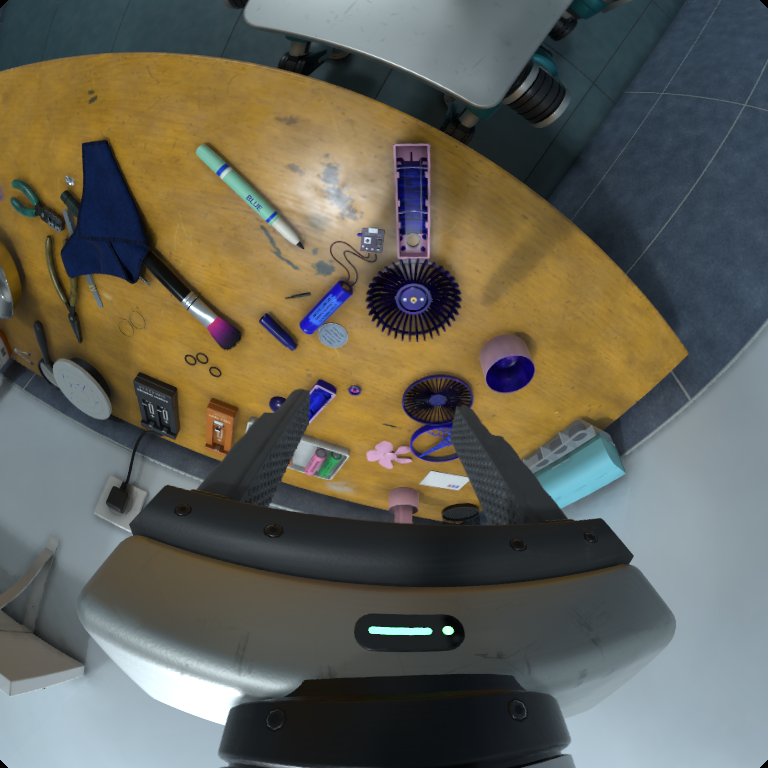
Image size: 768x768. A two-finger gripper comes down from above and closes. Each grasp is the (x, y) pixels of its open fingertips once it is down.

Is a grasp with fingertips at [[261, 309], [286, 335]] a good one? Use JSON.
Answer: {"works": false, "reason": "finger_hits_object"}

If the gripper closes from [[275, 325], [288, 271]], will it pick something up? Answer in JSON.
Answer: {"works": false, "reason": "finger_hits_object"}

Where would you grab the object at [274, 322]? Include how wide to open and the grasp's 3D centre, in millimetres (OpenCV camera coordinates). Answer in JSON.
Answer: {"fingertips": [[272, 338], [291, 319]], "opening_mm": 37, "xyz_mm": [-110, -58, 331]}

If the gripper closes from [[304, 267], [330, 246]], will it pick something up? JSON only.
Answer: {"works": false, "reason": "misses"}

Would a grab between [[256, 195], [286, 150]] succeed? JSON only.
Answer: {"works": false, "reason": "finger_hits_object"}

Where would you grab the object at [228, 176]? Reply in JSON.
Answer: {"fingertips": [[241, 207], [264, 180]]}

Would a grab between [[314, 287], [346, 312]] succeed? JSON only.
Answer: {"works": true}

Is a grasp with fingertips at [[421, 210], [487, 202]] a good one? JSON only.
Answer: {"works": false, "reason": "off_balance"}

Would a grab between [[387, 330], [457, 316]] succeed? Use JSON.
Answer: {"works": false, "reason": "off_balance"}

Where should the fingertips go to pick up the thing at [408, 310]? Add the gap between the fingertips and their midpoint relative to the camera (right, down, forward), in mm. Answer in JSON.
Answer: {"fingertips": [[363, 260], [443, 242]], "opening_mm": 72, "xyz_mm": [17, -116, 266]}

